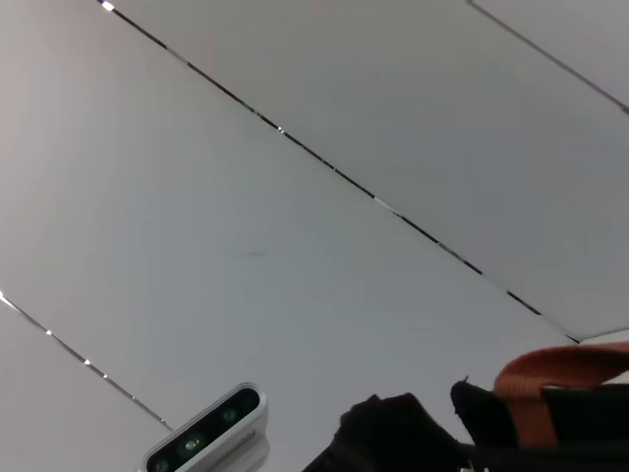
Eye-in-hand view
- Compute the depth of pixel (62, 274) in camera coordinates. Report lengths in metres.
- 0.74 metres.
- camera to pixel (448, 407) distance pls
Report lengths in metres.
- 0.76 metres.
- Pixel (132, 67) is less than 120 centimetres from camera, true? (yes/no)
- Yes.
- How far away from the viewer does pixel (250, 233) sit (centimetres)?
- 78 centimetres.
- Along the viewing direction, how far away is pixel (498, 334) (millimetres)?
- 786 millimetres.
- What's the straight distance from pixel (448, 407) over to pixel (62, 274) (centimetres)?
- 51 centimetres.
